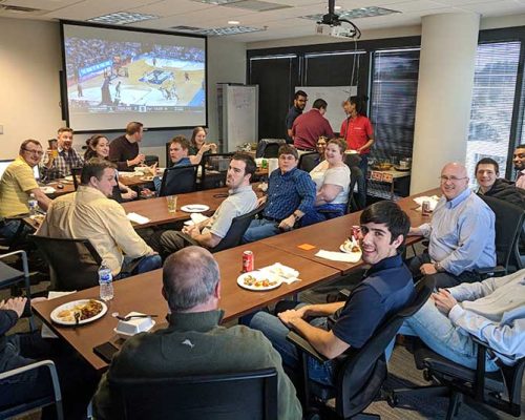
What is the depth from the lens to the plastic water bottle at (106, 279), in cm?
222.7
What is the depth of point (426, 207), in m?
3.982
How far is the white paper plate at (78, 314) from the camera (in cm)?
203.2
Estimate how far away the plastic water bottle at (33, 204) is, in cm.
400.4
